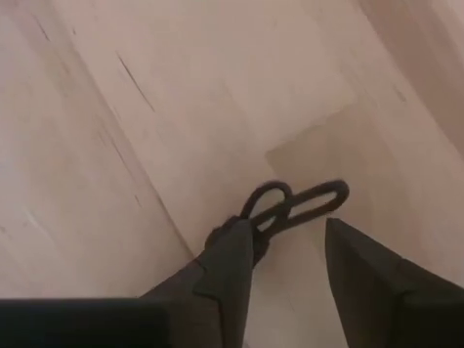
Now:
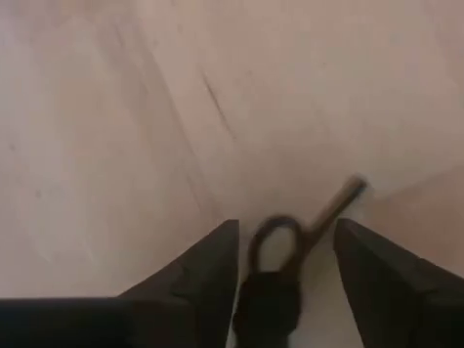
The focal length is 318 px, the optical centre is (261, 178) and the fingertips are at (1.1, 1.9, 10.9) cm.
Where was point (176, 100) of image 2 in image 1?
[97, 78]
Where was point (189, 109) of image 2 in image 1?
[109, 86]
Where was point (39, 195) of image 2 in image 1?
out of view
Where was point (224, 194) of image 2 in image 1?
[152, 159]
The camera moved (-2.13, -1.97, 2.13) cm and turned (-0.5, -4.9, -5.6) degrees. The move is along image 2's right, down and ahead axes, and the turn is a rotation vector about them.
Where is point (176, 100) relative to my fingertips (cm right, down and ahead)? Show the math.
Match in image 1: (97, 78)
Lens distortion: small
Without the rotation = (97, 78) rotated by (0.5, 4.9, 5.6) degrees = (140, 65)
Parallax in x = 140 − 176 = -36 px
Pixels from centre = 140 − 261 = -121 px
Depth = (focal length × move right − pixels from centre × move ahead) / parallax = (318 × (-2.13) − (-121) × 2.13) / (-36) = (-677.34 − (-257.73)) / (-36) = -419.61 / (-36) = 11.7 cm
Right of the camera = (x − centre x) × depth / focal length = (176 − 261) × 11.7 / 318 = -3.1 cm
Down from the camera = (y − centre y) × depth / focal length = (100 − 178) × 11.7 / 318 = -2.9 cm
From the fingertips = (right, down, depth) − fingertips = (-3.1, -2.9, 11.7) − (1.1, 1.9, 10.9) = (-4.2, -4.8, 0.8) cm
If I closed now, would that point be between the fingertips? no
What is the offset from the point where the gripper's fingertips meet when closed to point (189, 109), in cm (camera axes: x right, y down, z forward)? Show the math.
Match in image 1: (109, 86)
Lens distortion: small
Without the rotation = (109, 86) rotated by (0.5, 4.9, 5.6) degrees = (150, 74)
Parallax in x = 150 − 189 = -39 px
Pixels from centre = 150 − 261 = -111 px
Depth = (focal length × move right − pixels from centre × move ahead) / parallax = (318 × (-2.13) − (-111) × 2.13) / (-39) = (-677.34 − (-236.43)) / (-39) = -440.91 / (-39) = 11.3 cm
Right of the camera = (x − centre x) × depth / focal length = (189 − 261) × 11.3 / 318 = -2.6 cm
Down from the camera = (y − centre y) × depth / focal length = (109 − 178) × 11.3 / 318 = -2.5 cm
From the fingertips = (right, down, depth) − fingertips = (-2.6, -2.5, 11.3) − (1.1, 1.9, 10.9) = (-3.7, -4.4, 0.4) cm
If I closed now, would that point be between the fingertips? no
